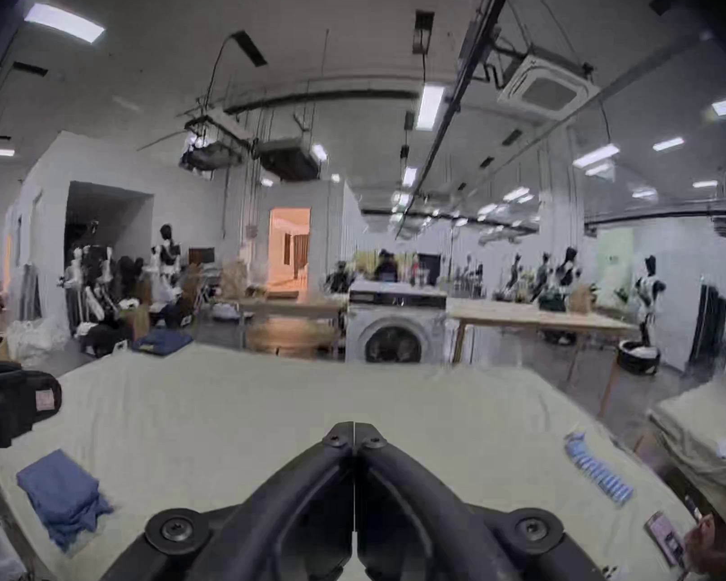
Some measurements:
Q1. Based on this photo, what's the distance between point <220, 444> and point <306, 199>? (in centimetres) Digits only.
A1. 647.4

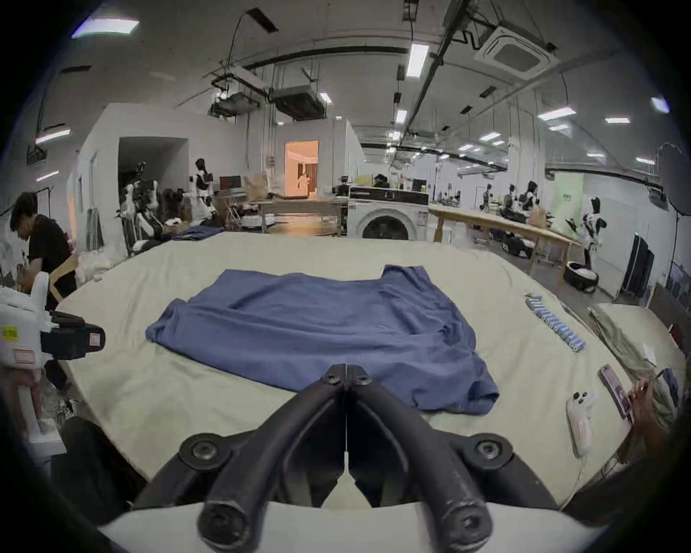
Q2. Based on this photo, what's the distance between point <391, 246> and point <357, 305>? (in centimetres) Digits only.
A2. 57.8

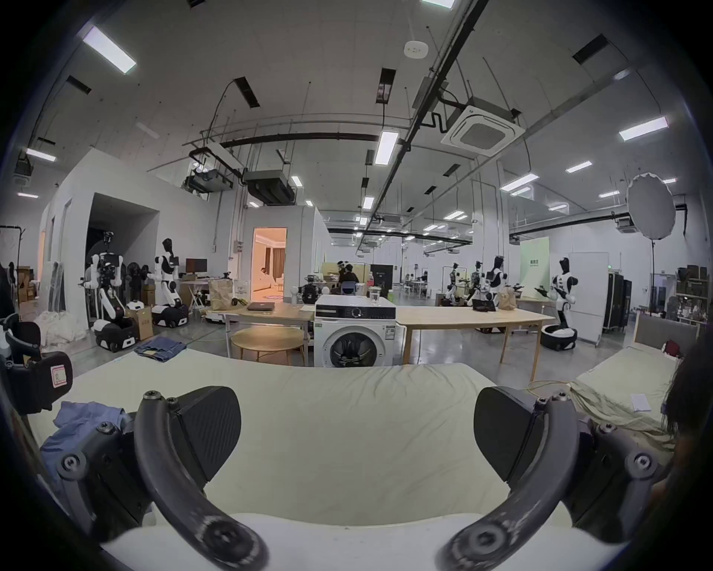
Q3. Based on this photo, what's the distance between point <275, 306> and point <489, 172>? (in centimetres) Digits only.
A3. 736.5

